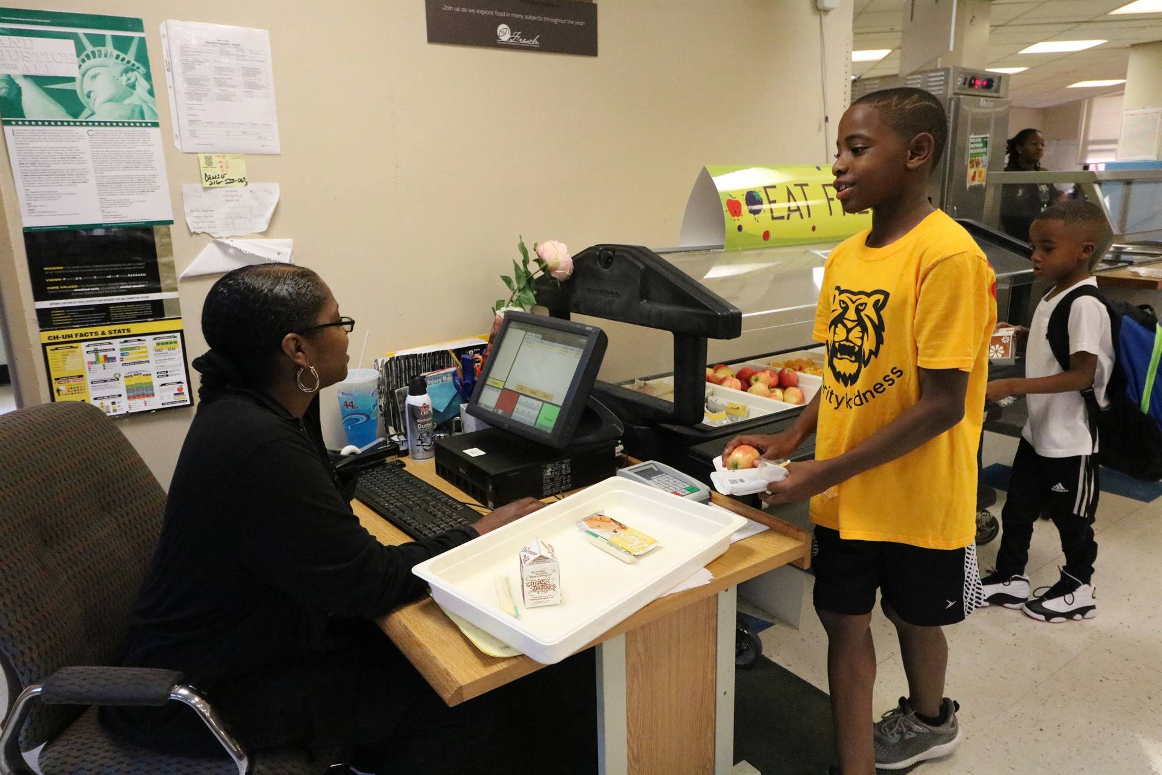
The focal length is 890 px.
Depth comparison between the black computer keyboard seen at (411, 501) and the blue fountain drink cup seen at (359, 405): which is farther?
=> The blue fountain drink cup.
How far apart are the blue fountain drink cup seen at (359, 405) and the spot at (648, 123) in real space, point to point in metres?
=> Around 1.38 metres.
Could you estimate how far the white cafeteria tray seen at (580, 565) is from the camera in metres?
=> Around 1.66 metres.
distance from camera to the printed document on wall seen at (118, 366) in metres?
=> Around 2.23 metres.
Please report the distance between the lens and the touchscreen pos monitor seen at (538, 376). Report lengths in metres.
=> Around 2.08 metres.
